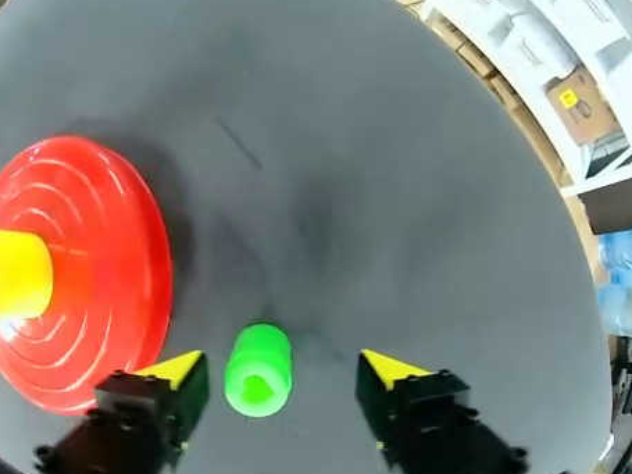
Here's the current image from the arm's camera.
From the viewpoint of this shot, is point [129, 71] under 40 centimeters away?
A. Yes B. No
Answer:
A
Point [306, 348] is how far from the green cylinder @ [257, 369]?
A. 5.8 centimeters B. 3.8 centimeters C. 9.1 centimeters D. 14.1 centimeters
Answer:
A
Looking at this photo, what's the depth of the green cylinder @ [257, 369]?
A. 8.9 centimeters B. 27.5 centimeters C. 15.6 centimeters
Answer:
A
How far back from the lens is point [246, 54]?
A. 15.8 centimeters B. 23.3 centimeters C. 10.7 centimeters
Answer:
A
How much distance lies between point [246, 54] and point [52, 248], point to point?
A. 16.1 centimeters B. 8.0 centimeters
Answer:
A
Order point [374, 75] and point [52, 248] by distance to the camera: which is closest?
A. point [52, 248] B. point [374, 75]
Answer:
A
